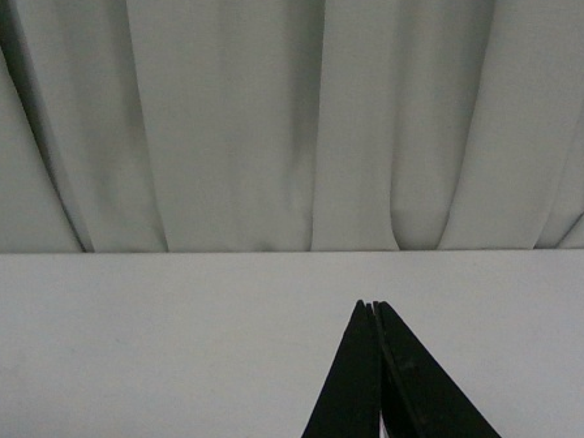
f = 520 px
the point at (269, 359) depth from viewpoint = 426 mm
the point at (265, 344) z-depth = 439 mm
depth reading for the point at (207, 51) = 385 mm
